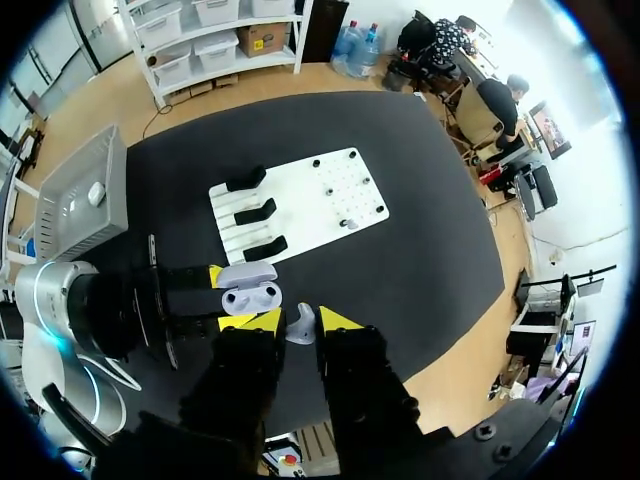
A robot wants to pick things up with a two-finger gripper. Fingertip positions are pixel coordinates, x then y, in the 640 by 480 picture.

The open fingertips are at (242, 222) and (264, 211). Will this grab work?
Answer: No

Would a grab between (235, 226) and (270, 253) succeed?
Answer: No

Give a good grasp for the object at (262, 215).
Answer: [[252, 205], [260, 228]]

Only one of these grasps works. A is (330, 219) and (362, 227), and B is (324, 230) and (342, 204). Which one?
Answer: A

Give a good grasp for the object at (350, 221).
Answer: [[334, 235], [356, 217]]

